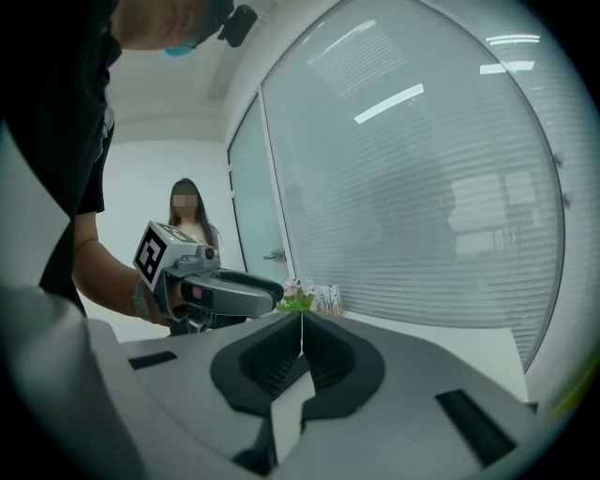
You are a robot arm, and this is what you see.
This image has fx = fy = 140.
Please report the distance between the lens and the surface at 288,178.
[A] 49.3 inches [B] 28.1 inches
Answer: [B] 28.1 inches
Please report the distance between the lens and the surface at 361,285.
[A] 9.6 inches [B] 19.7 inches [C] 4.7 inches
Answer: [B] 19.7 inches
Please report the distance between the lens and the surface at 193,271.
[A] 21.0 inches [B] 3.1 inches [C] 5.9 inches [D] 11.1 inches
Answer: [C] 5.9 inches
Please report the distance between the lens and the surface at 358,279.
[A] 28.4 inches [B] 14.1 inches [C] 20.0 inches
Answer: [C] 20.0 inches
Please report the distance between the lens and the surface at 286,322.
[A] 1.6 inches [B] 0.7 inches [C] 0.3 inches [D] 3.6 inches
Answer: [D] 3.6 inches
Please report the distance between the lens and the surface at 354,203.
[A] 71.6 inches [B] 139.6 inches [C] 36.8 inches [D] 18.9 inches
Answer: [D] 18.9 inches
